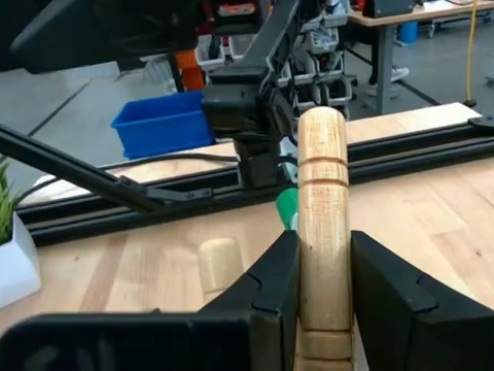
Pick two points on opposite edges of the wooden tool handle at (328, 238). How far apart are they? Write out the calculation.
True size ≈ 1.5 cm
Opposite edges: (299, 239), (350, 238)
Apparent size = √((350 - 299)² + (239 - 238)²) = 51 px
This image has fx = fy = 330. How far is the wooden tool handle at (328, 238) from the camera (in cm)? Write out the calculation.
Distance = focal length × true size / apparent size = 330 × 1.5 / 51 = 9.7 cm
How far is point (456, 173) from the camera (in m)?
0.430
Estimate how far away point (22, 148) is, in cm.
32.9
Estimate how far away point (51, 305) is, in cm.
32.4
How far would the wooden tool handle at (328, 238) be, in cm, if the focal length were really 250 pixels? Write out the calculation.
Distance = focal length × true size / apparent size = 250 × 1.5 / 51 = 7.4 cm
